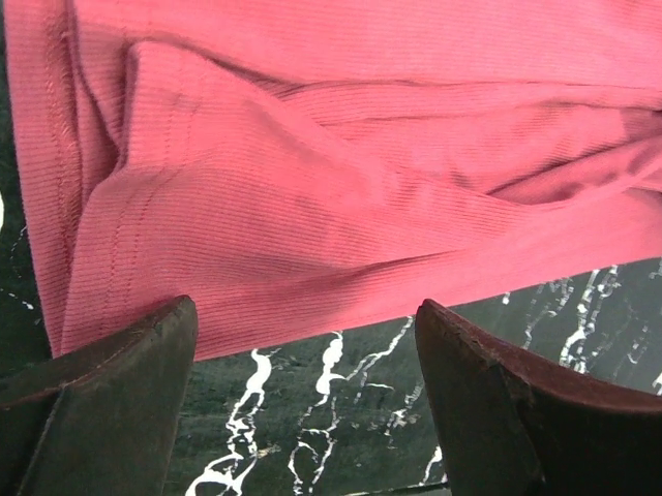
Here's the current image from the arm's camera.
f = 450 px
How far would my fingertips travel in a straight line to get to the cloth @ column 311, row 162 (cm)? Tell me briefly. Estimated at 4.8 centimeters.
